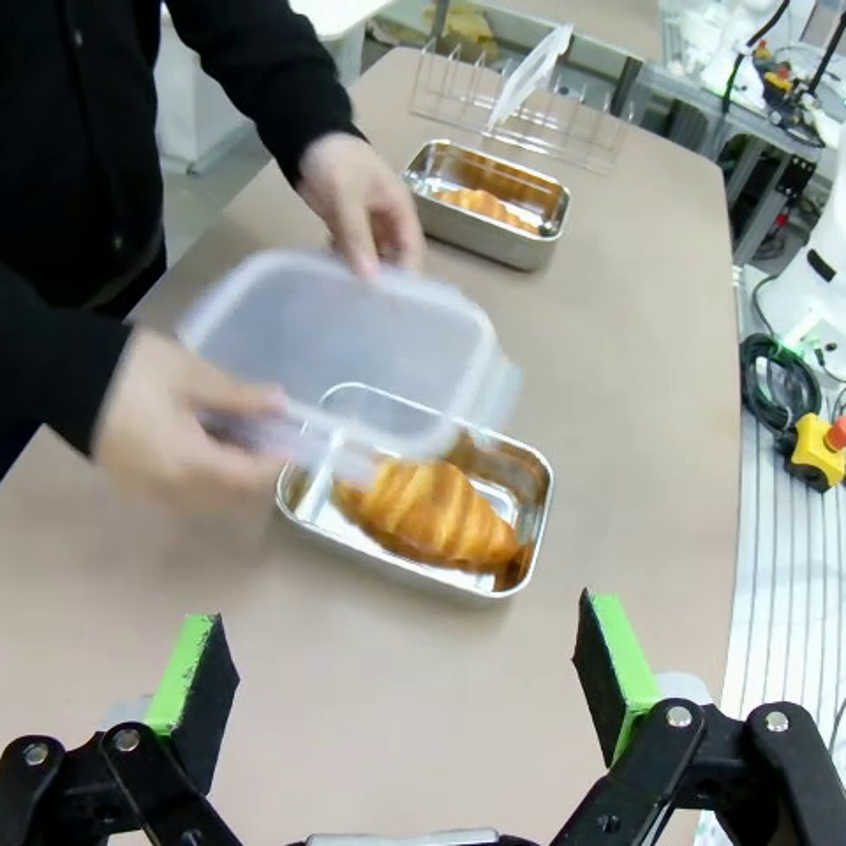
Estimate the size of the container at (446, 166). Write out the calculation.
Physical size ≈ 19.3 cm
Opposite edges: (403, 174), (561, 232)
Size in the image = √((561 − 403)² + (232 − 174)²) = 168 px
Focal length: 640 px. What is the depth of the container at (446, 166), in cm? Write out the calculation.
Distance from the camera = focal length × physical size / size in the image = 640 × 19.3 / 168 = 73.5 cm
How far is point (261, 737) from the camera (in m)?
0.382
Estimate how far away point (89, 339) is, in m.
0.314
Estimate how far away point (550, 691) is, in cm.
42.8
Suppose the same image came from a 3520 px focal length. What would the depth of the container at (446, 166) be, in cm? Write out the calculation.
Distance from the camera = focal length × physical size / size in the image = 3520 × 19.3 / 168 = 404.4 cm
